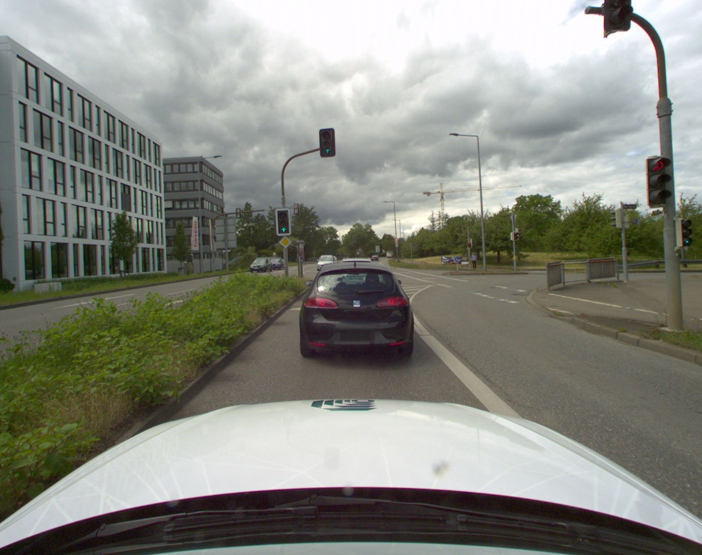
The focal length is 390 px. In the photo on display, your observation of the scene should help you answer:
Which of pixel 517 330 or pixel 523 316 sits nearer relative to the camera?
pixel 517 330

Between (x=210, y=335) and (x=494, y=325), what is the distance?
5.87 meters

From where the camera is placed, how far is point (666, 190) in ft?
22.5

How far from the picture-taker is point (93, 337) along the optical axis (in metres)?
4.71

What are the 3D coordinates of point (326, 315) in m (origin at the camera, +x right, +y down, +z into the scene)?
(-0.35, 0.51, 5.41)

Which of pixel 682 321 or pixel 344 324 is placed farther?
pixel 682 321

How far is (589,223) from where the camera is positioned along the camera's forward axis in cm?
4646

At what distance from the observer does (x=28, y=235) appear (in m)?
28.7

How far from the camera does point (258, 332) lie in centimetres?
761

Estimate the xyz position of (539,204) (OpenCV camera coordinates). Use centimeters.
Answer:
(2934, -1129, 6064)

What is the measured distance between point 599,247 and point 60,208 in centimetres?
5100

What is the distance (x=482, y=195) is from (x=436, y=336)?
24208mm

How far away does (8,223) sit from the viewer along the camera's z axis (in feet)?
90.2

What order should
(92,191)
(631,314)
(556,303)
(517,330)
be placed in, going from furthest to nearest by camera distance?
(92,191)
(556,303)
(631,314)
(517,330)

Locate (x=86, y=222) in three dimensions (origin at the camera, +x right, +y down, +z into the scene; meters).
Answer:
(-25.17, -5.13, 35.53)

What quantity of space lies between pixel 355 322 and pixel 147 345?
8.76 feet

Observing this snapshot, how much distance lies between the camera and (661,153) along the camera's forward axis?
6.88 m

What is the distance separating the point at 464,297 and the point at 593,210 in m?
41.8

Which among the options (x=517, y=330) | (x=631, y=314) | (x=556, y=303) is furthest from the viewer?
(x=556, y=303)

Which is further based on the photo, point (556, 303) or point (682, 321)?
point (556, 303)

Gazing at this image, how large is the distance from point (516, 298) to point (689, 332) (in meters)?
7.17

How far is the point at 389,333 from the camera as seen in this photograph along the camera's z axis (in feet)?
18.0

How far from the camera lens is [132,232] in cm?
3281
